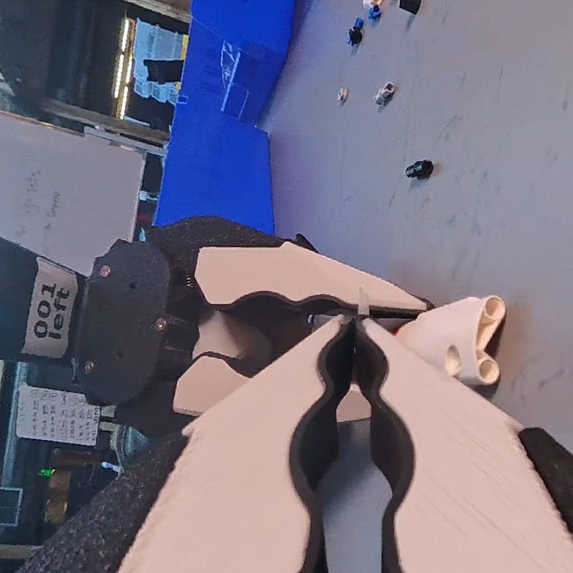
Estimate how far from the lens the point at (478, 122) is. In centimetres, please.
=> 20.2 cm.
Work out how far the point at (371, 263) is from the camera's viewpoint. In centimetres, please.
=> 28.0 cm.
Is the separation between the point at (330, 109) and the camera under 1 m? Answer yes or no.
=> Yes.
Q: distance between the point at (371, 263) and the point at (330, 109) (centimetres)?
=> 18.5 cm.
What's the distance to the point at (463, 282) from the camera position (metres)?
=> 0.187 m.
